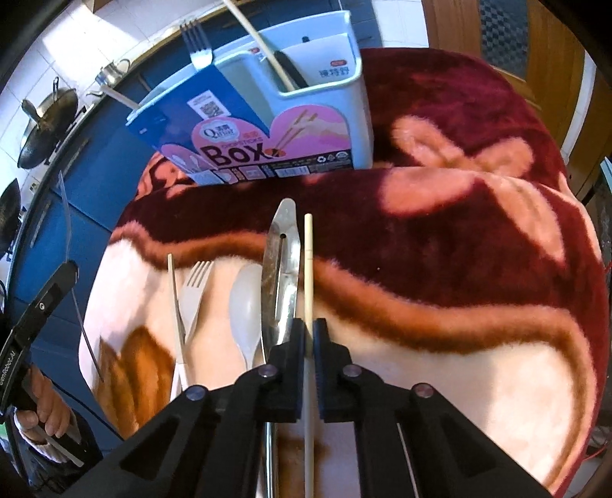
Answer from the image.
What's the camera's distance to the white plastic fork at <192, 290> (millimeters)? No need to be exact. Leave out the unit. 157
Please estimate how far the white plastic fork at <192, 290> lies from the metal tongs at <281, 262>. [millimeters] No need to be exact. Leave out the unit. 72
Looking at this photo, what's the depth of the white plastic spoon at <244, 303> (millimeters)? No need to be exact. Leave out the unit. 133
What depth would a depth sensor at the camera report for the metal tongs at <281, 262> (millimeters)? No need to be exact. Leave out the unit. 143
